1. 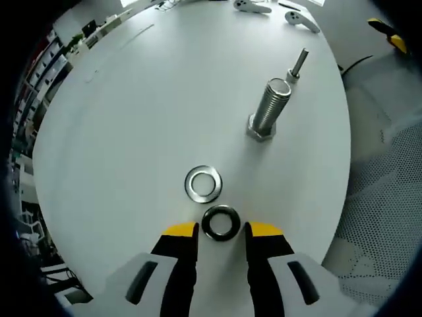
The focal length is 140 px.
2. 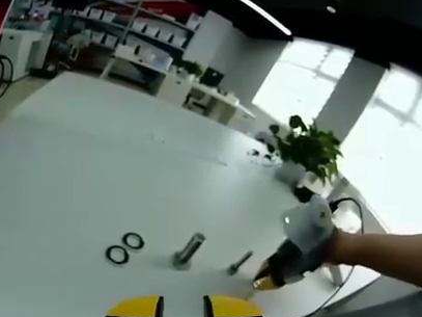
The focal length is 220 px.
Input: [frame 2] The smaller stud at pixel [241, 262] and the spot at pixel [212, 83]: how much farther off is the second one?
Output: It's 3.578 meters farther away.
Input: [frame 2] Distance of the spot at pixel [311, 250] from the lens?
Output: The depth is 0.281 meters.
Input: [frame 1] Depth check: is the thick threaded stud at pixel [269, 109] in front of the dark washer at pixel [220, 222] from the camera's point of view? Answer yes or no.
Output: Yes.
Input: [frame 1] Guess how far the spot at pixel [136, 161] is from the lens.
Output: Its depth is about 0.142 meters.
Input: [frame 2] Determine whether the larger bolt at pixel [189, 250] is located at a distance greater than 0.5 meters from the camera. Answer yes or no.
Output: No.
